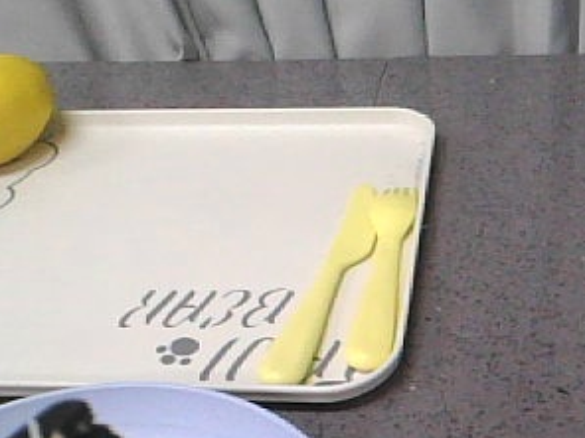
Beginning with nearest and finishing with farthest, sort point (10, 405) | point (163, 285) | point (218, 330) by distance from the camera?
1. point (10, 405)
2. point (218, 330)
3. point (163, 285)

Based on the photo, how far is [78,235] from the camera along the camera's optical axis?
1.873 ft

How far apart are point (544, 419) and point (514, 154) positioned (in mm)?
223

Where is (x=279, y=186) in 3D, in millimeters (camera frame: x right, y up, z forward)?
(-8, 20, 587)

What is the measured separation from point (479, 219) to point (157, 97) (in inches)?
11.23

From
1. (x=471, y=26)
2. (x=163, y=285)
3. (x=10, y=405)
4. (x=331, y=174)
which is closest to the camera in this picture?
(x=10, y=405)

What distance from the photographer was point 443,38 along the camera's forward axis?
0.720m

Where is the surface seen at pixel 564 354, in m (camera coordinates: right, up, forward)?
(0.124, -0.062, 0.436)

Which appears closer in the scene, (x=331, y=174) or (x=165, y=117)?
(x=331, y=174)

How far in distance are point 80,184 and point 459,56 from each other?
29.2cm

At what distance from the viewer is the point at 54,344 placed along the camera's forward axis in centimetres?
49.1

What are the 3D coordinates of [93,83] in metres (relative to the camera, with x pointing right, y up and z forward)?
(-0.147, 0.102, 0.751)

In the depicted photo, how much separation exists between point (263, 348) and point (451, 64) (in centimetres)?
32.5

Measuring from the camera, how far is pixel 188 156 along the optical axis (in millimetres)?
632

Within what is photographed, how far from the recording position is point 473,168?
58.2 centimetres

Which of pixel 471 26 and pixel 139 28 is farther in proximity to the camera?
pixel 139 28

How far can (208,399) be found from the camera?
400 millimetres

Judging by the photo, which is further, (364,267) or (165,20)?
(165,20)

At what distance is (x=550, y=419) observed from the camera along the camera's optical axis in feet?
1.329

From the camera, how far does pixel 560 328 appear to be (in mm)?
451

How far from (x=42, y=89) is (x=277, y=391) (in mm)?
311

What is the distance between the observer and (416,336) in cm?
46.1

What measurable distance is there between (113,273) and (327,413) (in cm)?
16.3
